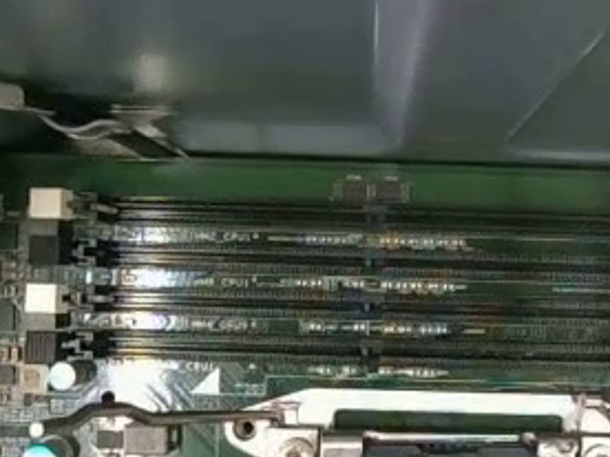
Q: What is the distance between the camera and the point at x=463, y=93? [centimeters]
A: 14.3 cm
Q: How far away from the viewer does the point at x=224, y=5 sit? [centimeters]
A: 11.9 cm
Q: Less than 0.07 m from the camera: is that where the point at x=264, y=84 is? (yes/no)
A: no
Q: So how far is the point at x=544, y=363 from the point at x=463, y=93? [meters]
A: 0.084 m
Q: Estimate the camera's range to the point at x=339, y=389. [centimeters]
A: 20.5 cm
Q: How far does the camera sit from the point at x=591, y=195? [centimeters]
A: 20.2 cm
